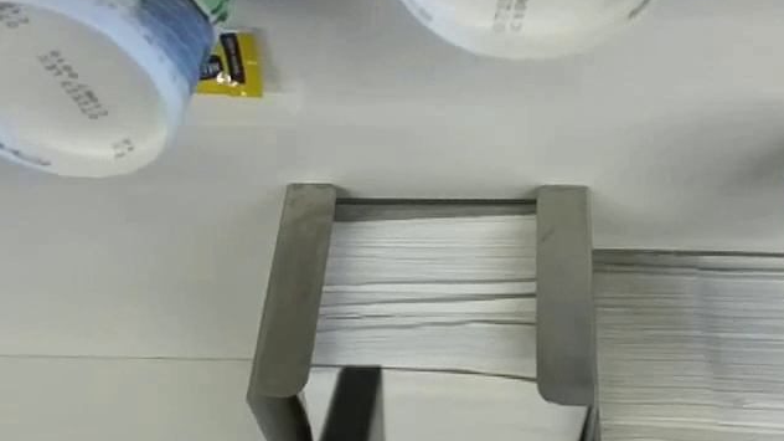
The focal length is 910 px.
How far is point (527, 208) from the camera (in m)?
0.415
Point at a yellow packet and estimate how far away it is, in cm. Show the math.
Position in the image: (232, 71)
Opposite edges: (230, 32), (230, 96)
Span in the image = 96 - 32 = 64 px
Physical span ~ 2.6 cm
Distance from the camera = focal length * physical span / span in the image = 910 * 2.6 / 64 = 37.0 cm
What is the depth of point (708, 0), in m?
0.322
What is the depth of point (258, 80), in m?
0.361
